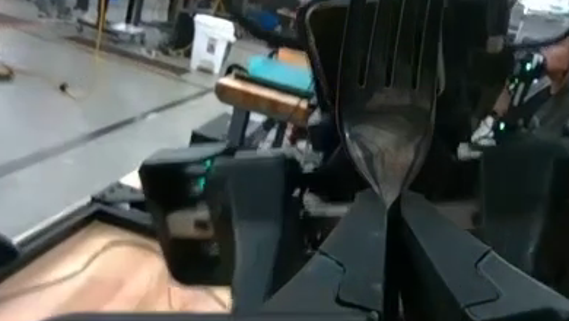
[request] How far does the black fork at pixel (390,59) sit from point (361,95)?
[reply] 0.01 m.
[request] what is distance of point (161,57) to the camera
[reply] 5.42 m.
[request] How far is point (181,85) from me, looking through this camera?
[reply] 5.00 m.
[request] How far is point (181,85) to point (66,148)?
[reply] 2.13 m.
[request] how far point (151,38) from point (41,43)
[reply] 1.06 m.
